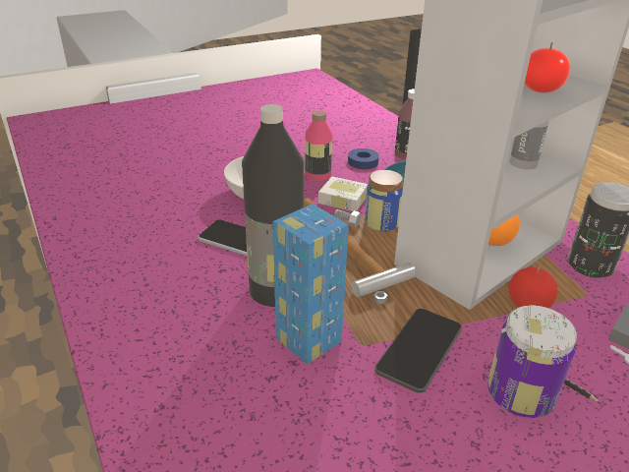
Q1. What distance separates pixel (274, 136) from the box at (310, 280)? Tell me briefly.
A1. Approximately 20.2 centimeters.

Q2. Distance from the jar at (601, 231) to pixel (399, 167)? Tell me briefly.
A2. About 43.6 centimeters, straight-line.

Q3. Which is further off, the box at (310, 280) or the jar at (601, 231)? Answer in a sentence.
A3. My answer is the jar.

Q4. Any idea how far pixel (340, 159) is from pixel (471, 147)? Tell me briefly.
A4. Roughly 57.2 centimeters.

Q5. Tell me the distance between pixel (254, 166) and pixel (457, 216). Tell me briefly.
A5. About 31.2 centimeters, straight-line.

